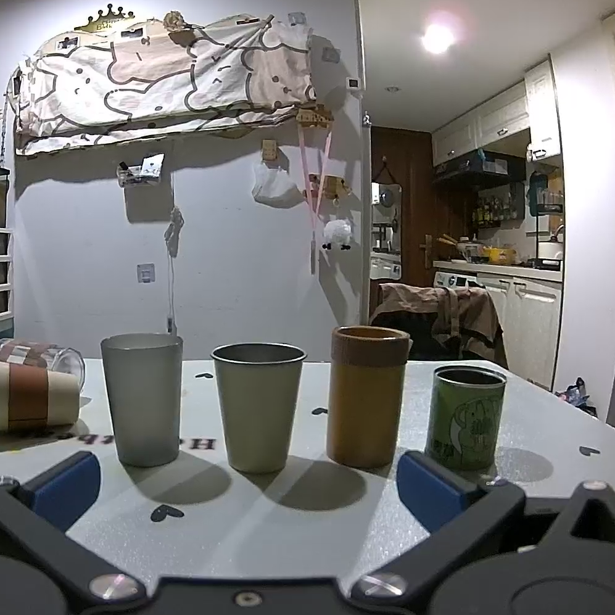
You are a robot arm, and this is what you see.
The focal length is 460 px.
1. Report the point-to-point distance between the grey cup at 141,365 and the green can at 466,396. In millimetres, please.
Looks like 281mm.
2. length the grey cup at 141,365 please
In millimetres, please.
124mm, roughly.
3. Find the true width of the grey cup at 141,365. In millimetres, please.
64mm or so.
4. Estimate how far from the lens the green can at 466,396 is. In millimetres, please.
369mm, roughly.
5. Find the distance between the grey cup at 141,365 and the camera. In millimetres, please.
That's 375mm.
